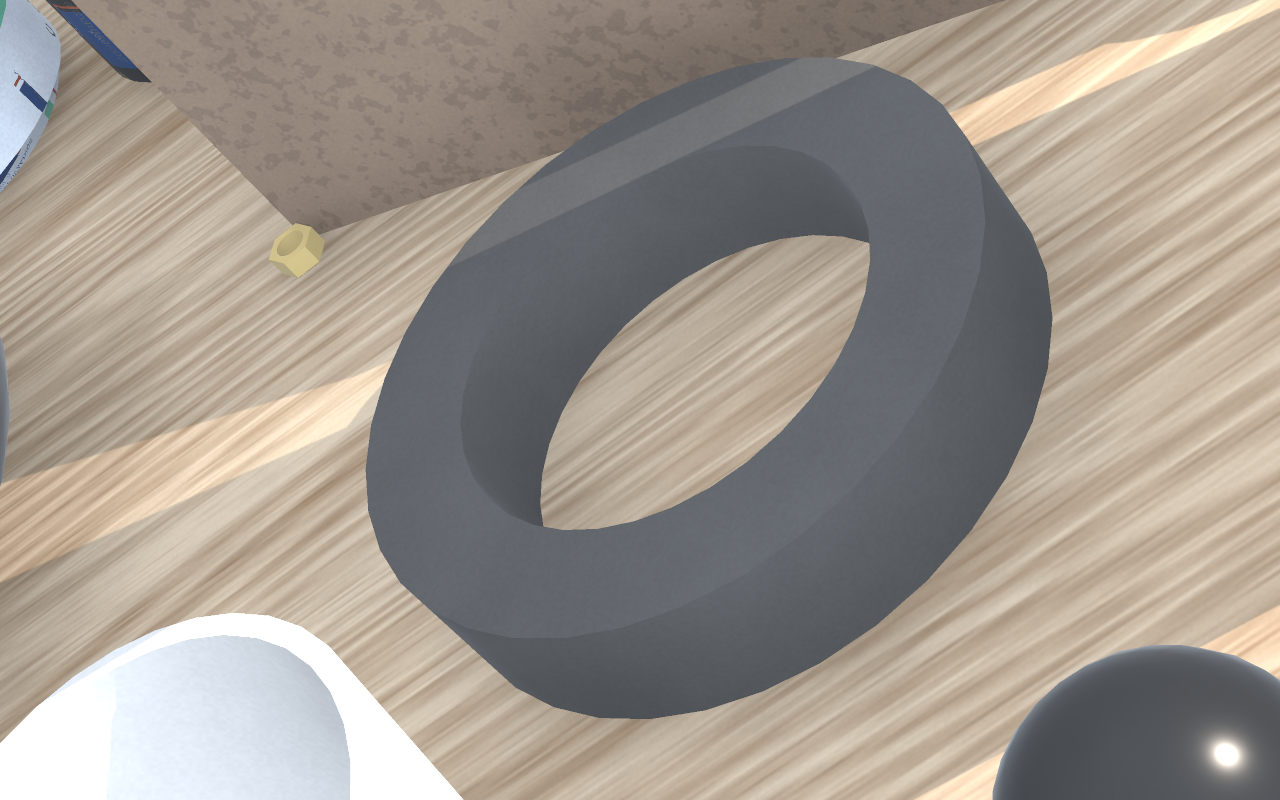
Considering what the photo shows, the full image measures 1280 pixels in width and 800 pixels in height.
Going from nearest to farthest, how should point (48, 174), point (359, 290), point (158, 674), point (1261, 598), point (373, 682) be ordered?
point (158, 674) → point (1261, 598) → point (373, 682) → point (359, 290) → point (48, 174)

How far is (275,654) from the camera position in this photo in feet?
0.93

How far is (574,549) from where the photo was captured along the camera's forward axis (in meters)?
0.37

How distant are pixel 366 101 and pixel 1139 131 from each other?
156mm

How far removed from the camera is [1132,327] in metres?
0.37

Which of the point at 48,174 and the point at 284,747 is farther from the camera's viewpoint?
the point at 48,174

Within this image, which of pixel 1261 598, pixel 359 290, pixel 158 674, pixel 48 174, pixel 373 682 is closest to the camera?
pixel 158 674

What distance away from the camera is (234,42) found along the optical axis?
1.530 ft

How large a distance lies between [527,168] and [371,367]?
50mm

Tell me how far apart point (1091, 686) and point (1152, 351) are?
3.72 inches

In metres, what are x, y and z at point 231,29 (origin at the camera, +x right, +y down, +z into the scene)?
(-0.077, -0.070, 0.464)

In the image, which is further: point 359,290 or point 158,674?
point 359,290

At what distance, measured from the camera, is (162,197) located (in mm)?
552

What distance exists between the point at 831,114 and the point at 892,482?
77 millimetres

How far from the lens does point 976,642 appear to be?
1.146ft

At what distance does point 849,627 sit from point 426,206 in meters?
0.17

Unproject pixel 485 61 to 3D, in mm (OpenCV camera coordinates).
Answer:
(-29, -64, 461)

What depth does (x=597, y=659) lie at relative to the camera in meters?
0.36

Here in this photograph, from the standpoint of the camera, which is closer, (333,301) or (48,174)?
(333,301)

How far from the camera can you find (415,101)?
1.550 feet

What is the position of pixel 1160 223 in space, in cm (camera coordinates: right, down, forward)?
(8.0, -2.7, 37.9)

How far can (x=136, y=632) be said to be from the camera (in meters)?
0.46

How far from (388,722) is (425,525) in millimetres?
122
